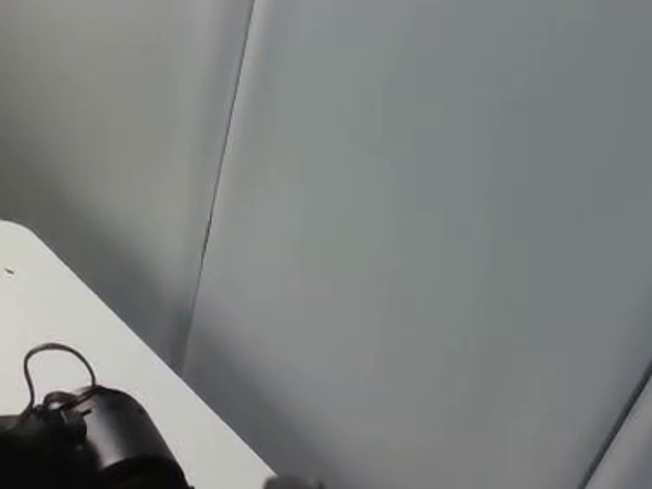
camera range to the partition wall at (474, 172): 69.3 cm
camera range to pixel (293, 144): 81.3 cm
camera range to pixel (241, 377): 97.5 cm
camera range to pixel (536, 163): 65.5 cm
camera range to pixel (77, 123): 103.7 cm
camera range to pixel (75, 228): 111.1 cm
